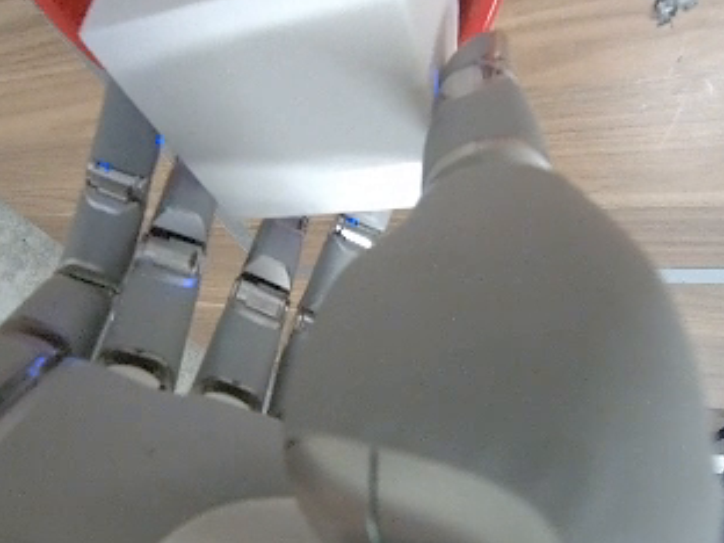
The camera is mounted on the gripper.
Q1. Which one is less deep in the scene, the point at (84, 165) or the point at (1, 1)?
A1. the point at (1, 1)

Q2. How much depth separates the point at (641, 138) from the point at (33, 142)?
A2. 85 millimeters

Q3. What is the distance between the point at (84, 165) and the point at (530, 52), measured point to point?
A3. 309 millimeters

